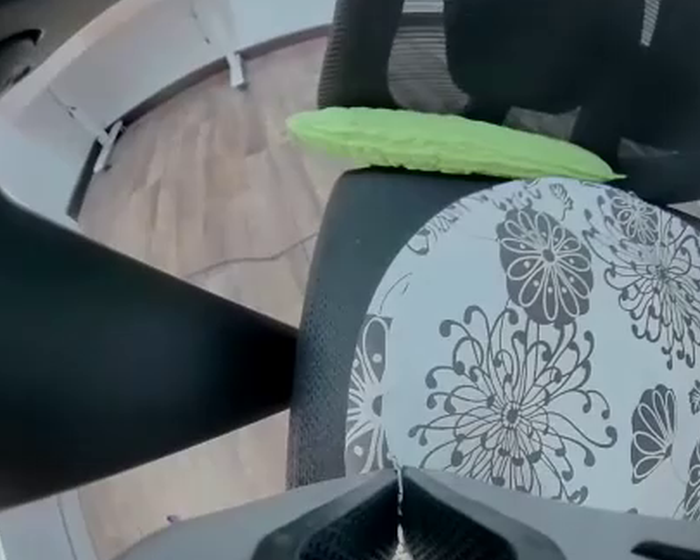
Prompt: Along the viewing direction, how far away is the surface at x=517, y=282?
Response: 5.2 in.

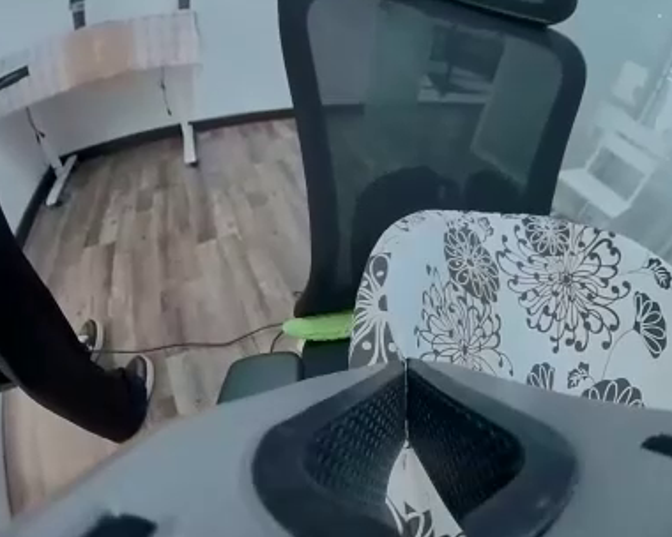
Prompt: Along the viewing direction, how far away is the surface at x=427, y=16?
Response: 9.8 in.

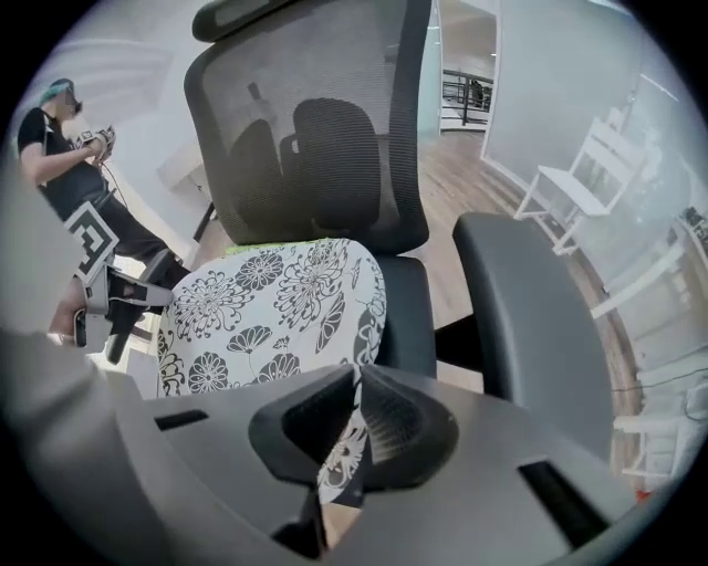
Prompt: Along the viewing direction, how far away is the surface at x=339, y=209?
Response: 11.6 in.

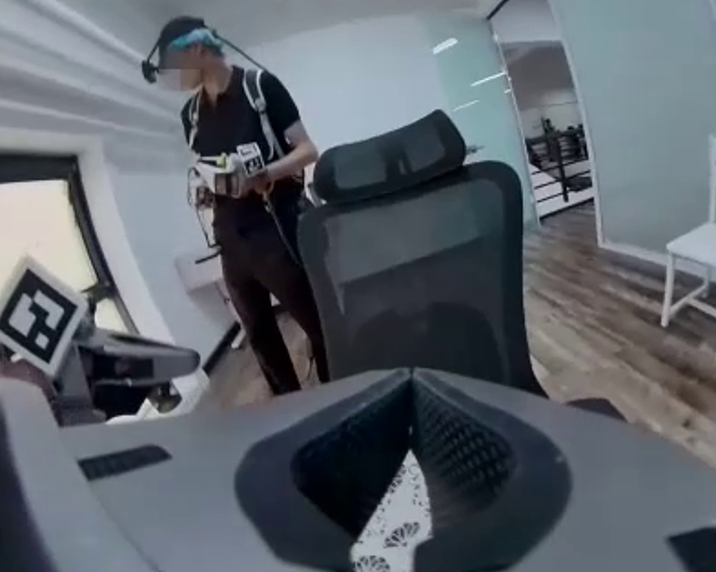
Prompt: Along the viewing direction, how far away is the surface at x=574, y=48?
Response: 42.7 in.

